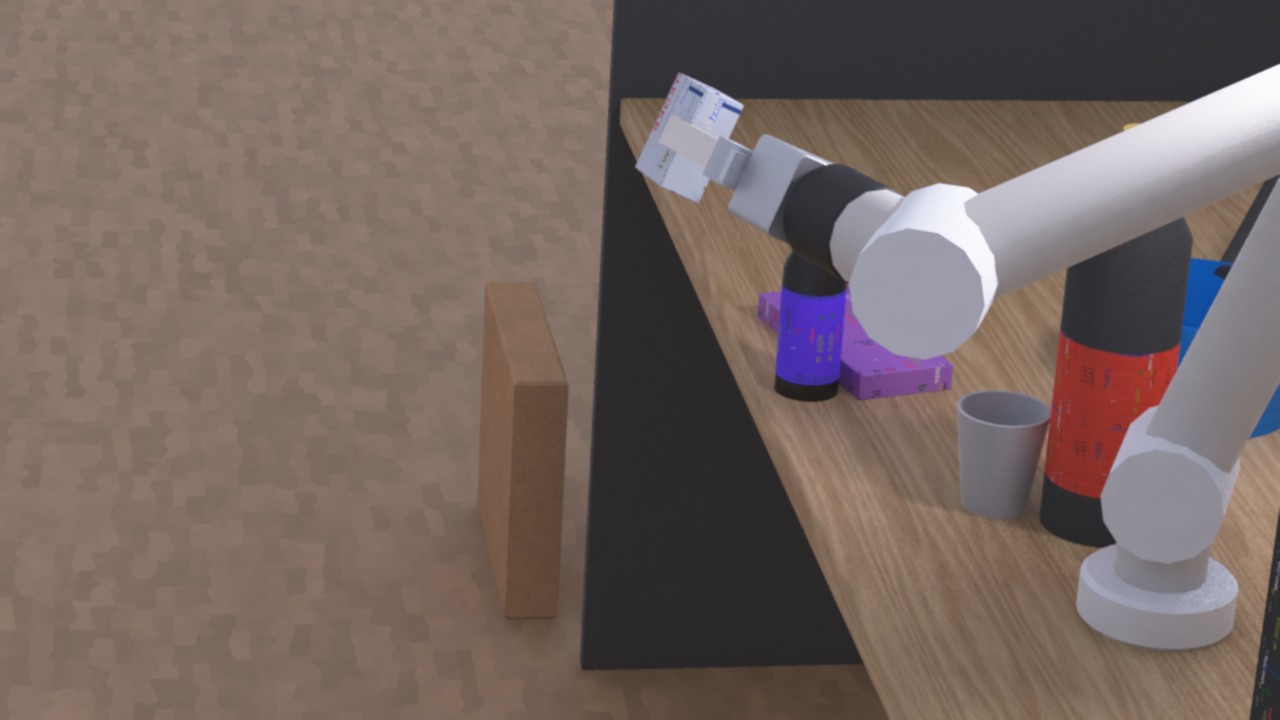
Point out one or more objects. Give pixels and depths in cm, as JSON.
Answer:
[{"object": "box", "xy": [698, 114], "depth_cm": 217.9}]

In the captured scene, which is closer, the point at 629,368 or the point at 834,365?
the point at 834,365

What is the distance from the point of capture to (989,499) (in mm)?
2372

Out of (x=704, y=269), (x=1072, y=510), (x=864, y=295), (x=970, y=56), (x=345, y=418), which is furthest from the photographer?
(x=345, y=418)

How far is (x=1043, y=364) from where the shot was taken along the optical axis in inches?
105.25

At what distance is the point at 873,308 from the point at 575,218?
304.7cm

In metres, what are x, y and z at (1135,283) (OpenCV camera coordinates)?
(0.355, -0.055, 2.261)

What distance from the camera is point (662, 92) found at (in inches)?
130.31

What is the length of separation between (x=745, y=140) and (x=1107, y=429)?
96.1 centimetres

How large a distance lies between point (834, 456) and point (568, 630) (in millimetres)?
1223

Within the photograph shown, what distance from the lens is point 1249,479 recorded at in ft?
8.11

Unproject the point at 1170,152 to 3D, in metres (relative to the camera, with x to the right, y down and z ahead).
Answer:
(0.331, -0.129, 1.972)

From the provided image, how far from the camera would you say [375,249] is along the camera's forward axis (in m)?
4.78

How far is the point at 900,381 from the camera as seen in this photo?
8.486ft

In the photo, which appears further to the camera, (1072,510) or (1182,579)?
(1072,510)

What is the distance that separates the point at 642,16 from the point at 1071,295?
1073mm

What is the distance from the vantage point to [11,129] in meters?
5.22

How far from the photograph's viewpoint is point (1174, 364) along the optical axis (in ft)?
7.57
